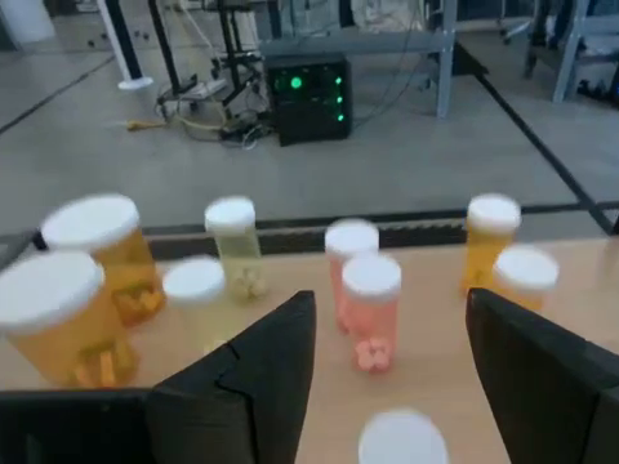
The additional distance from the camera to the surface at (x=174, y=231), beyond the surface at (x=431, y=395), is 6 feet.
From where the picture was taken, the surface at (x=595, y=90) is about 9 feet away.
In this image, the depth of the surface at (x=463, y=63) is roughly 12 feet.
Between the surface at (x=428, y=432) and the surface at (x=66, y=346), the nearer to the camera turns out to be the surface at (x=428, y=432).
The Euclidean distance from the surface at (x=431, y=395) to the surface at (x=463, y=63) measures 13 feet.
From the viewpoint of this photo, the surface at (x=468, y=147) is 8 feet away.
